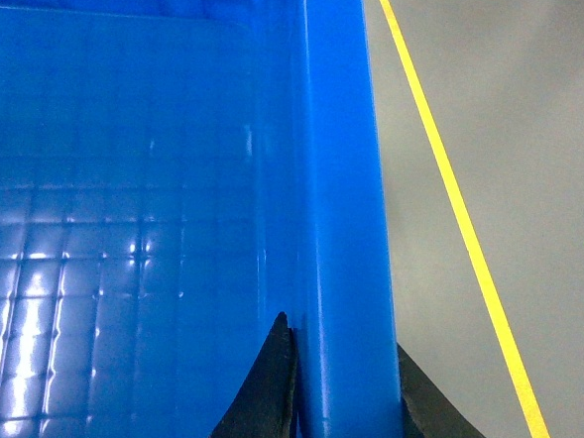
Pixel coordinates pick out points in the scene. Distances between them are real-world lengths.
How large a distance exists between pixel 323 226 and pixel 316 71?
0.111 ft

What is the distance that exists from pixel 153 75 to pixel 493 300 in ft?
4.275

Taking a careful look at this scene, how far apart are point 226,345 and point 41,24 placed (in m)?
0.240

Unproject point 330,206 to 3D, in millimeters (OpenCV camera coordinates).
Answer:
(7, -2, 75)

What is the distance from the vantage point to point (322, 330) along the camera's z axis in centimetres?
7.1

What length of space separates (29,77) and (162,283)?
0.522 feet

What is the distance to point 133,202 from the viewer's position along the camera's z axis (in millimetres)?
236

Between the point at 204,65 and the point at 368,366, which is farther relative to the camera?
the point at 204,65

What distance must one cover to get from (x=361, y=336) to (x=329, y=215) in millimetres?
23

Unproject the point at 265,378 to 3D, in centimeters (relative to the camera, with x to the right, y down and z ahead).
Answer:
(-0.5, 2.8, 6.8)

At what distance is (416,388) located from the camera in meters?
0.068

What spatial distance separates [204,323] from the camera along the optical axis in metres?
0.218

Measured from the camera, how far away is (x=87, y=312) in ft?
0.706

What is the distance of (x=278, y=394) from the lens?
0.066 meters

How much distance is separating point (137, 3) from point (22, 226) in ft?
0.523

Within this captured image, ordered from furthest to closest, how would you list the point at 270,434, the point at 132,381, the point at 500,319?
1. the point at 500,319
2. the point at 132,381
3. the point at 270,434

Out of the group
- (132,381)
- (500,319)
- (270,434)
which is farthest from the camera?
(500,319)

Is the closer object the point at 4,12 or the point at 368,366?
the point at 368,366

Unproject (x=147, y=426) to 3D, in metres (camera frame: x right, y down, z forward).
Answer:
(-0.074, 0.106, 0.199)

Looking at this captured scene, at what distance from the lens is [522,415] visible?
112.7 centimetres

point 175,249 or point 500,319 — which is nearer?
point 175,249

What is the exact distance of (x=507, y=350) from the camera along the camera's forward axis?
47.14 inches

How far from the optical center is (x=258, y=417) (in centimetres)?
6.2
